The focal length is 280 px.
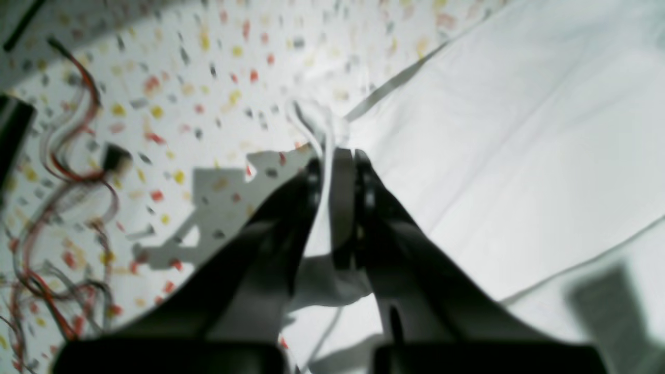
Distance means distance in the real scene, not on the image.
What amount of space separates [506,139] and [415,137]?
8.0 centimetres

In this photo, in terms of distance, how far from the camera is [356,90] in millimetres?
271

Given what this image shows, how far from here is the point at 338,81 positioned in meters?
0.274

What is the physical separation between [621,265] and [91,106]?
1.665 ft

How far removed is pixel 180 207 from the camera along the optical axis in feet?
0.842

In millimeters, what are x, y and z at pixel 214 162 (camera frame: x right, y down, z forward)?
(-116, -26, 264)

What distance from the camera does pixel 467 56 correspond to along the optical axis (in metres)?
0.274

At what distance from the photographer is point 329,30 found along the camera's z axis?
28.5cm

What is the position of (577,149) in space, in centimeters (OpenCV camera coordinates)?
(21.3, -3.6, 24.8)

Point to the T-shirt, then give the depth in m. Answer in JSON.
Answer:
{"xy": [494, 155], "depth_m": 0.247}

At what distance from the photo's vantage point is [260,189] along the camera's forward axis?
25.8 cm

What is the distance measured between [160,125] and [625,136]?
43.4cm

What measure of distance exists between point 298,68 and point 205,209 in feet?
0.530

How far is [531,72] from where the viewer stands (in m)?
0.268

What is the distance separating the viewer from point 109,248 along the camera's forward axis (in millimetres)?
251
